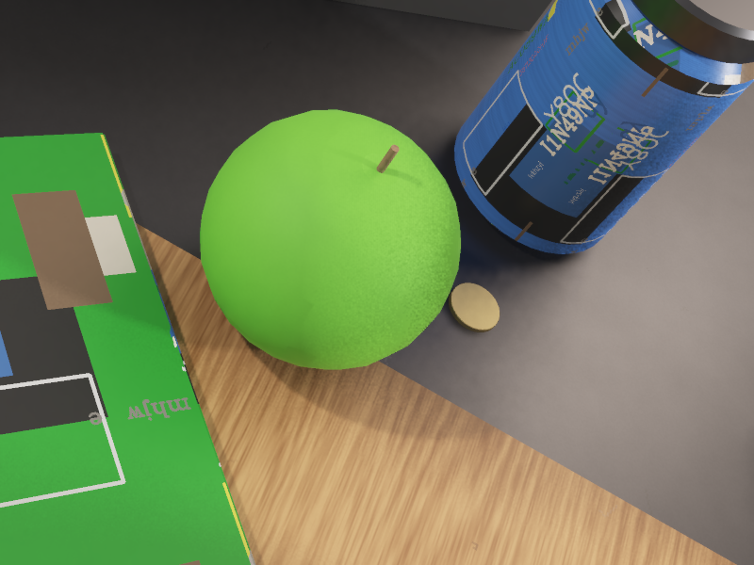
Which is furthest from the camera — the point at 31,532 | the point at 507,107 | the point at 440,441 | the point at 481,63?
the point at 481,63

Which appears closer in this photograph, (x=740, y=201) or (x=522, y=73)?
(x=522, y=73)

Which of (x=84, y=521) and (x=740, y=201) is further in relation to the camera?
(x=740, y=201)

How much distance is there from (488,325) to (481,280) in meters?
0.020

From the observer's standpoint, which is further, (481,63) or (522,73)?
(481,63)

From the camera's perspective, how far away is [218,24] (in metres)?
0.511

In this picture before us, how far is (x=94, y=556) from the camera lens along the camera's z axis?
369 millimetres

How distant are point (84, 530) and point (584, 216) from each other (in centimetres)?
21.3

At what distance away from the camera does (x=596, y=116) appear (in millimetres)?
457

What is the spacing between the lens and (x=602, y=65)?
1.460ft

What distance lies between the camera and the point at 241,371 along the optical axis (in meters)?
0.433

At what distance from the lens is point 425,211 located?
0.403 metres

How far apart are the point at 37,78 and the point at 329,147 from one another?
120 millimetres

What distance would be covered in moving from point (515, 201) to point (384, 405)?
0.094m

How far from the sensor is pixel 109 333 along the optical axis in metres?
0.408

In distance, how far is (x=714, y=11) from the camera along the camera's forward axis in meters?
0.424

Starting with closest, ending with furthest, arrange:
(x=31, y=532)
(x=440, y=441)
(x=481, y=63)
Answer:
1. (x=31, y=532)
2. (x=440, y=441)
3. (x=481, y=63)

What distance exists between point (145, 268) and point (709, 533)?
21.1 centimetres

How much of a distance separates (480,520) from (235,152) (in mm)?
138

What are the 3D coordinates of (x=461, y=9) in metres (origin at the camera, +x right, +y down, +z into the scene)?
(0.034, -0.110, 0.564)

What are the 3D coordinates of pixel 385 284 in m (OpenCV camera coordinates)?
(0.003, 0.001, 0.394)

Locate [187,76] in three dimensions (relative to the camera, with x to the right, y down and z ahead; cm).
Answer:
(-6.7, -7.2, 49.0)

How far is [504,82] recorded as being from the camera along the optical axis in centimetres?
49.0
